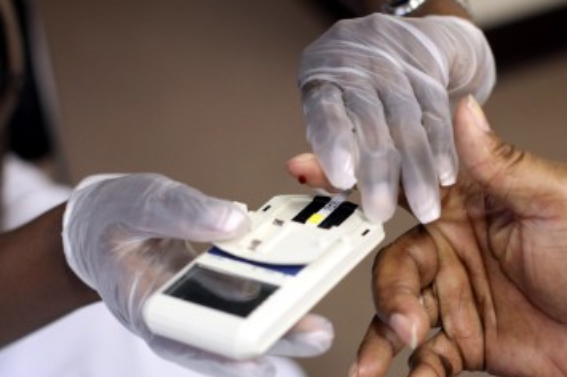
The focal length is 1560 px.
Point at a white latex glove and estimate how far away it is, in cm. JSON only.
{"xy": [152, 254], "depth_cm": 87.9}
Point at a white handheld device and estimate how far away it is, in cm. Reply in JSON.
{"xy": [262, 275], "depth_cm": 79.1}
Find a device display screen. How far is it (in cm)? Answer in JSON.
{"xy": [221, 291], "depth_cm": 78.7}
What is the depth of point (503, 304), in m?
0.907
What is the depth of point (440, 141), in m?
0.894
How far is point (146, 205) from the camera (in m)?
0.844
